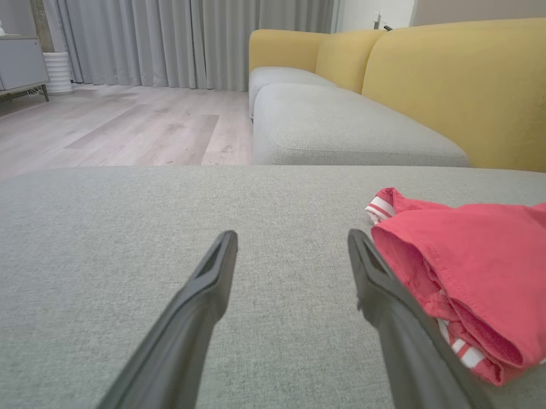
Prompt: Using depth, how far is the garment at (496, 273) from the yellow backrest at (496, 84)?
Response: 29.3 inches

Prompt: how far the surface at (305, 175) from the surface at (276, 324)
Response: 9.9 inches

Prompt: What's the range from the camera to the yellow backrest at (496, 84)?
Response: 26.5 inches

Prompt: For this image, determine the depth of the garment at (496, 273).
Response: 6.9 inches

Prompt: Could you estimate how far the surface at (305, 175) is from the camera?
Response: 15.5 inches

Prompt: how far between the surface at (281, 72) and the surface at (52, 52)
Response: 82.5 inches

